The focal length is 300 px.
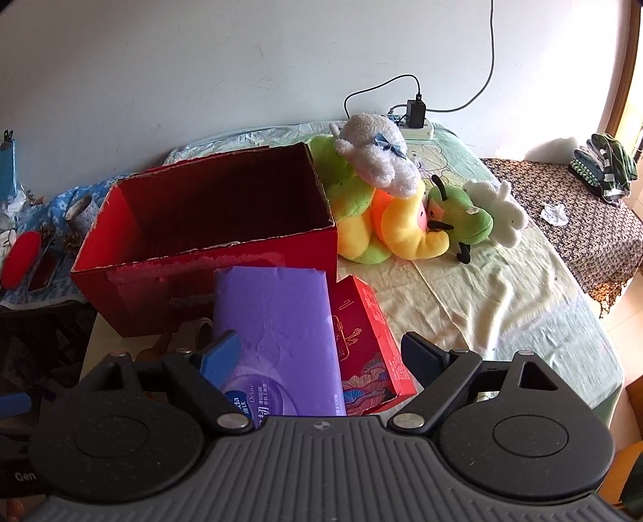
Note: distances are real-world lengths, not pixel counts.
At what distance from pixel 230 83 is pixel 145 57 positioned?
24.1 cm

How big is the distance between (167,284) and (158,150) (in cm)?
61.7

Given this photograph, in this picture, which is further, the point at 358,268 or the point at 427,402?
the point at 358,268

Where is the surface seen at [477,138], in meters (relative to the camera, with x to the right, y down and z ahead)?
(0.501, -0.398, 0.827)

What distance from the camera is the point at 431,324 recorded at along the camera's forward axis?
0.339m

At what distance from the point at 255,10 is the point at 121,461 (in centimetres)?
76.4

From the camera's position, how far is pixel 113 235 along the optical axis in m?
0.337

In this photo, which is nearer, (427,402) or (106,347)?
(427,402)

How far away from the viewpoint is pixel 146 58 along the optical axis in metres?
0.509

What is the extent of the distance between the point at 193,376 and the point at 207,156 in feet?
1.230

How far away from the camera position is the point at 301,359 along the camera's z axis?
20.6 cm

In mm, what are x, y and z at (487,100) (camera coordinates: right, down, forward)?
(503, -491, 725)

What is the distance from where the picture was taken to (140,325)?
0.311 meters

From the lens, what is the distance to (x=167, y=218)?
1.380 ft

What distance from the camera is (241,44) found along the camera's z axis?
547 millimetres

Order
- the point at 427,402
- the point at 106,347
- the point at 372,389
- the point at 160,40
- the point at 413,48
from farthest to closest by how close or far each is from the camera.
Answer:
1. the point at 413,48
2. the point at 160,40
3. the point at 106,347
4. the point at 372,389
5. the point at 427,402

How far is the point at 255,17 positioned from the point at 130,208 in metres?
0.508

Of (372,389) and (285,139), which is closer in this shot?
(372,389)

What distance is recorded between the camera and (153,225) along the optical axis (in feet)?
1.393

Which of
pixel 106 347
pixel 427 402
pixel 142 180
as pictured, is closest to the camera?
pixel 427 402

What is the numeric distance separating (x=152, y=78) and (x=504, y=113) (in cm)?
103.4

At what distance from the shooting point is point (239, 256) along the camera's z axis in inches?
10.41

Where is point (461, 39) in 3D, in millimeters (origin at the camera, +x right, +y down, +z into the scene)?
(372, -596, 581)
